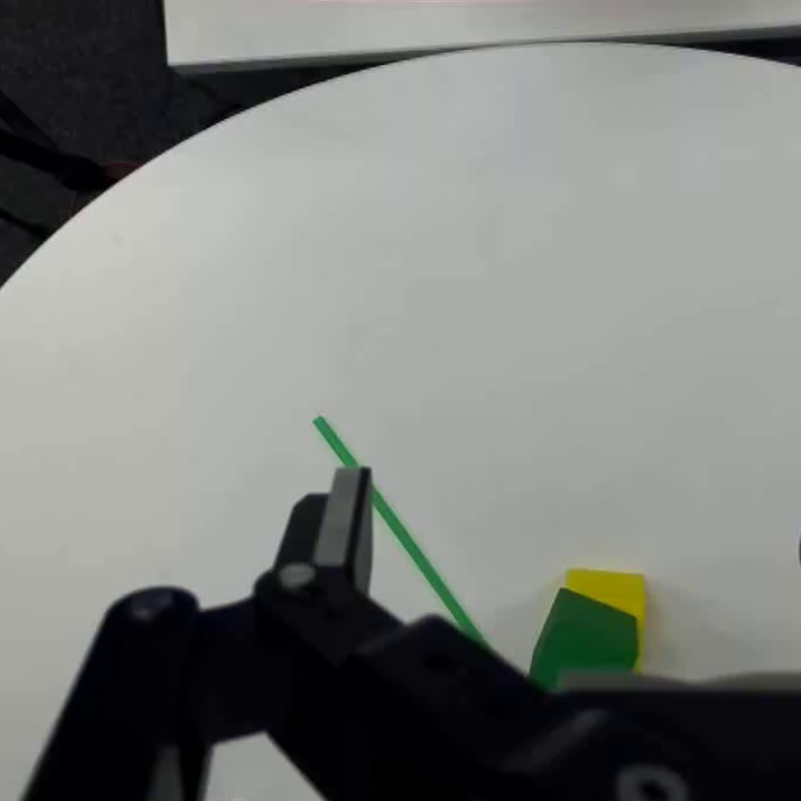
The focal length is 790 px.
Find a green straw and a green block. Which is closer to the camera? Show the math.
Green straw: at (323, 424), depth ≈ 56.7 cm
Green block: at (585, 641), depth ≈ 44.1 cm
Compare the depths: 44.1 < 56.7
Closer: green block
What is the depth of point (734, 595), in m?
0.52
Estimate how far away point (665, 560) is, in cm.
52.7
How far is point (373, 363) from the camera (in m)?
0.55
